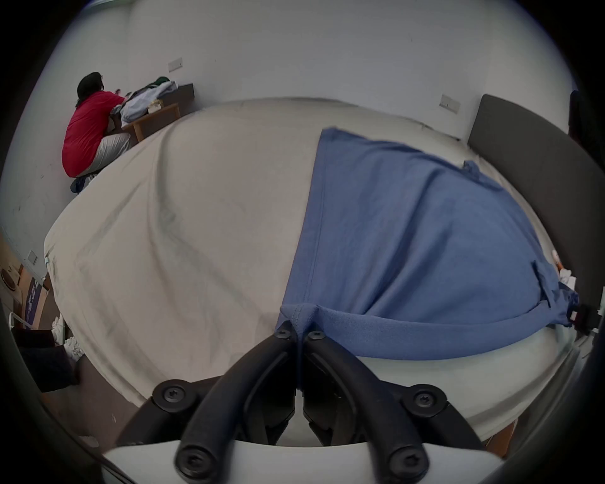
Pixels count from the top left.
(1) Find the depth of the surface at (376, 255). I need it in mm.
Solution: 167 mm
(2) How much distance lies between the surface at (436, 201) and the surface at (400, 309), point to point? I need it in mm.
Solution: 223 mm
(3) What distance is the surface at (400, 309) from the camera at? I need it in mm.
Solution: 133 mm
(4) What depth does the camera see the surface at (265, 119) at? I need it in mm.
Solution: 515 mm
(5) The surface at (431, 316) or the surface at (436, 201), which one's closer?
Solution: The surface at (431, 316)
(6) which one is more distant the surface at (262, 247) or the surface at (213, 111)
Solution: The surface at (213, 111)
